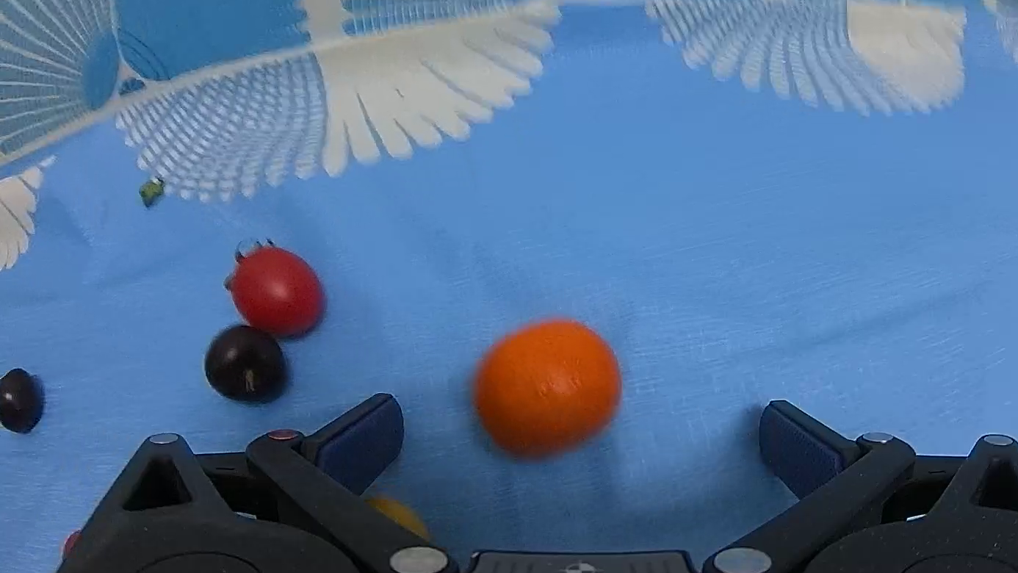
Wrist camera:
Q1. Judging by the image, how wide do you think the tangerine at (548, 386) is?
[1] 3.6 centimetres
[2] 1.9 centimetres
A1. [1] 3.6 centimetres

Q2. So how far away from us is the tangerine at (548, 386) in this picture?
[1] 8.3 centimetres
[2] 12.4 centimetres
[3] 28.0 centimetres
[4] 18.6 centimetres
A2. [2] 12.4 centimetres

